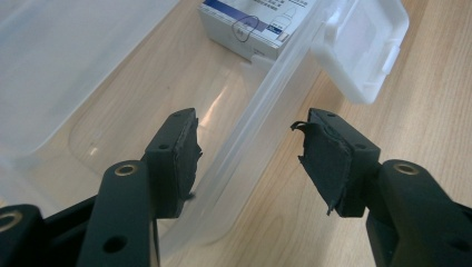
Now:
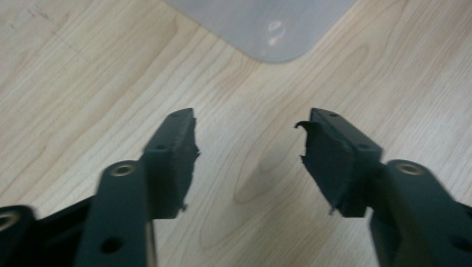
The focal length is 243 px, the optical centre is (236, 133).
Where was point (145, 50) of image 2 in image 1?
hidden
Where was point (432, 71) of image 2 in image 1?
[339, 239]
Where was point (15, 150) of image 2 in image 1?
out of view
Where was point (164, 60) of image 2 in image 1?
hidden
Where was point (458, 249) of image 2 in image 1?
on the gripper
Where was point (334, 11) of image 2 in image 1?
[249, 177]
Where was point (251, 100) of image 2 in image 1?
out of view
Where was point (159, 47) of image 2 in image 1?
hidden
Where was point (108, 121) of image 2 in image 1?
out of view
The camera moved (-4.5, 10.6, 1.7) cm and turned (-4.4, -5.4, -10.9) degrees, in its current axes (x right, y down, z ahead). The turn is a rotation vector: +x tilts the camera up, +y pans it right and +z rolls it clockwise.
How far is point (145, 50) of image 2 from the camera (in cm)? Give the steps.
In image 1: hidden, so can't triangulate
Depth ≈ 18.2 cm
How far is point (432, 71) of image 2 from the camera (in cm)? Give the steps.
In image 1: (339, 239)
Lens distortion: small
Without the rotation = (339, 239) rotated by (4.4, 5.4, 10.9) degrees = (342, 241)
Shift in y = 241 − 71 = 170 px
Pixels from centre = 241 − 133 = 108 px
Depth = (focal length × move down − pixels from centre × move ahead) / shift = (243 × 10.6 − 108 × 1.7) / 170 = (2575.8 − 183.6) / 170 = 2392.2 / 170 = 14.1 cm
